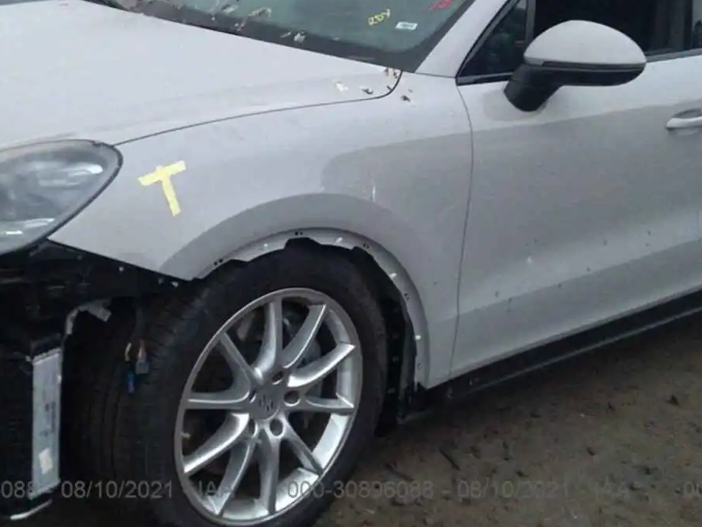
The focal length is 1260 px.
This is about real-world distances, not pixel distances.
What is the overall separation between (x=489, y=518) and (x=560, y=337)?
0.62 metres

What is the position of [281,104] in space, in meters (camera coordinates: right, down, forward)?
(-0.17, -0.39, 3.09)

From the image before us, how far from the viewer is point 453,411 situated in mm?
4222

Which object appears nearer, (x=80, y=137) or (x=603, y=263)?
(x=80, y=137)

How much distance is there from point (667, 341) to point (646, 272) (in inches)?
43.0

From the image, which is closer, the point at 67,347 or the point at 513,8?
the point at 67,347

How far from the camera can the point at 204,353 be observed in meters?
2.86

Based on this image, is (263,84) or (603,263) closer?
(263,84)

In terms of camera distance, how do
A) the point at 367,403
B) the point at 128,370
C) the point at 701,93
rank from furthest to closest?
the point at 701,93 → the point at 367,403 → the point at 128,370

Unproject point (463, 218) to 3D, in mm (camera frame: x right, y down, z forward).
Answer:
(299, -122, 3387)

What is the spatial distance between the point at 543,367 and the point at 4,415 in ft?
5.90

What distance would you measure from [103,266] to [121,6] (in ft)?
5.59

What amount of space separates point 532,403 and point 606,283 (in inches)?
24.6

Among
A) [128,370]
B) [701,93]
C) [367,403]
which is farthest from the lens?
[701,93]

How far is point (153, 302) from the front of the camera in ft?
9.16

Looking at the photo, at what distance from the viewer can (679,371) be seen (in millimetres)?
4807

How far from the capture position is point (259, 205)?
113 inches

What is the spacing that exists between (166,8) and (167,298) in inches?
57.8

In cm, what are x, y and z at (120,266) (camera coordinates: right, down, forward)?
(-49, 1, 264)

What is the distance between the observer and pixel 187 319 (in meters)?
2.80

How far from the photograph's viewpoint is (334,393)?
3275 millimetres

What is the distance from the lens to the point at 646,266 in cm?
407

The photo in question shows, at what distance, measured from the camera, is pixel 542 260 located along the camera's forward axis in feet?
12.1
